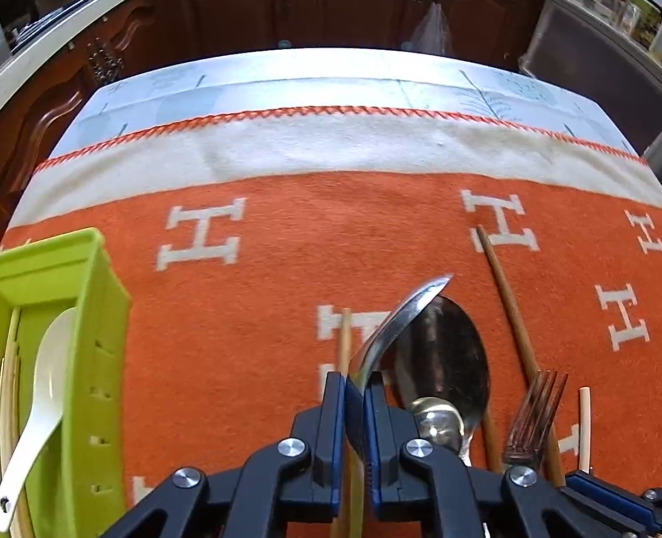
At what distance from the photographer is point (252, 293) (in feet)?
0.52

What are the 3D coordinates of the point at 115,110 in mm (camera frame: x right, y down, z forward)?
(-216, -163, 259)

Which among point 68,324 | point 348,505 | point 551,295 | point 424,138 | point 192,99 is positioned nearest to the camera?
point 348,505

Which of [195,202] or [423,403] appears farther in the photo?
[195,202]

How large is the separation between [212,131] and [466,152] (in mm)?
183

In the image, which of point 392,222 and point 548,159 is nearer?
point 392,222

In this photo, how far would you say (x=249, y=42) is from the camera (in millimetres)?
794

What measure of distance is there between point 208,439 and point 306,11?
100.1 cm

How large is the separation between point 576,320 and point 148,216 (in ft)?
0.85

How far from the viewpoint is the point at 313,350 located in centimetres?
14.5

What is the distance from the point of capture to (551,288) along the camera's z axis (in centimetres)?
16.4

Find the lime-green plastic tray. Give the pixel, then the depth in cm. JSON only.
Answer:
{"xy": [98, 365], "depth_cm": 11.2}

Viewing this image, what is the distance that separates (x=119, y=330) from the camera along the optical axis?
0.14m

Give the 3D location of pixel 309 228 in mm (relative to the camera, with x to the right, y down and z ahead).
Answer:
(-11, -22, 178)

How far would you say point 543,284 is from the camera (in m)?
0.17

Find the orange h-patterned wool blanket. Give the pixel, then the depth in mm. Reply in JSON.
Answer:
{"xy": [267, 365], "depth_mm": 141}

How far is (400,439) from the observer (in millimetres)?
81

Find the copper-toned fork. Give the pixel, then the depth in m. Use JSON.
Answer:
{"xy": [535, 414], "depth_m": 0.125}

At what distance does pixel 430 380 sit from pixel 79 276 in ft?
0.57

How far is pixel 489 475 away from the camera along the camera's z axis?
2.61 inches
